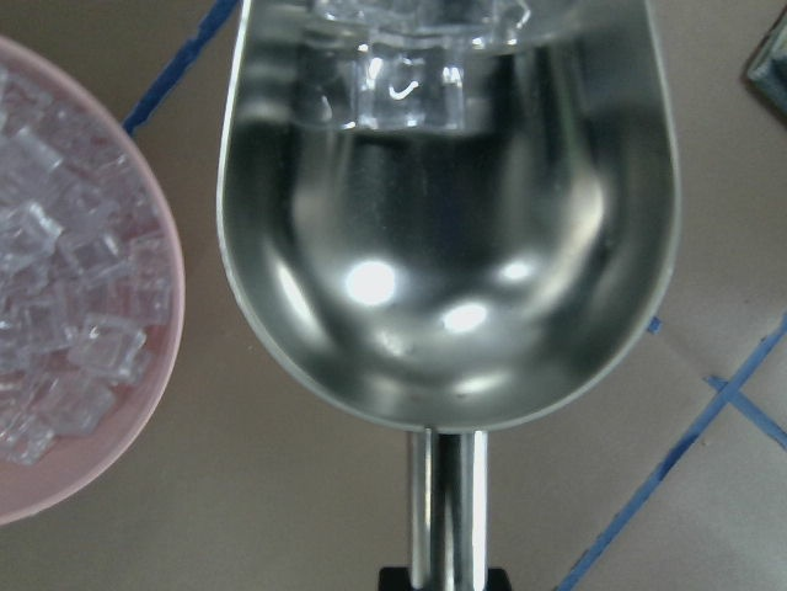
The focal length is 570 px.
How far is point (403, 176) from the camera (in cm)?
15.4
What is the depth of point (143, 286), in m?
0.253
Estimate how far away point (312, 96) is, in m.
0.152
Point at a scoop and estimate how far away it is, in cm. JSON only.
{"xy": [449, 253], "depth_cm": 14.8}
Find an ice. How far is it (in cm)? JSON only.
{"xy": [111, 341], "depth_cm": 26.0}
